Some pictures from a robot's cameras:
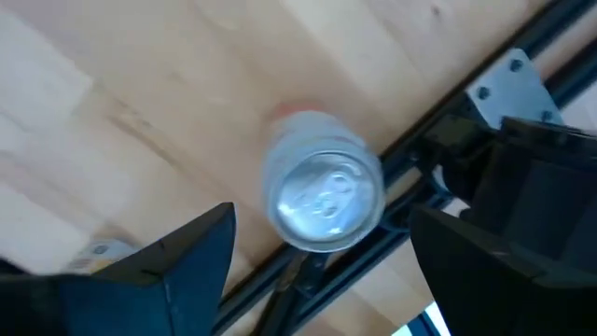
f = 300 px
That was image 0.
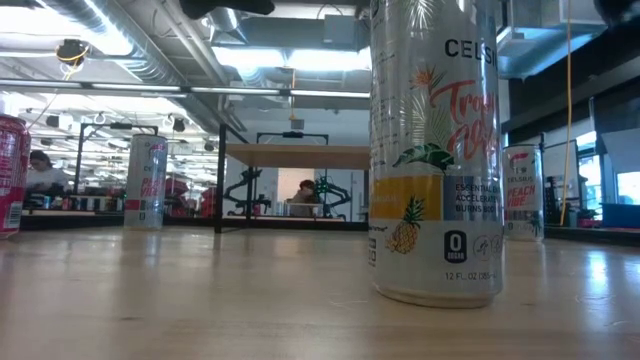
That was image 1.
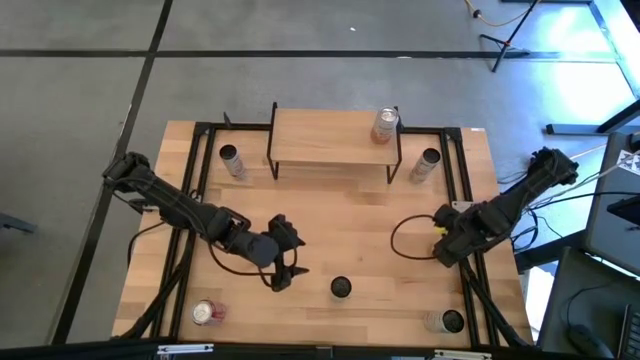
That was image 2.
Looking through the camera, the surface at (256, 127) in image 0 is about 24.8 cm away.
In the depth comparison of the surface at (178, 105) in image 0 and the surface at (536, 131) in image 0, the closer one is the surface at (536, 131) in image 0.
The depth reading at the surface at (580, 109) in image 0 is 25.2 cm.
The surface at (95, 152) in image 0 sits 24.3 cm from the camera.
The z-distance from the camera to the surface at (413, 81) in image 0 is 24.6 cm.
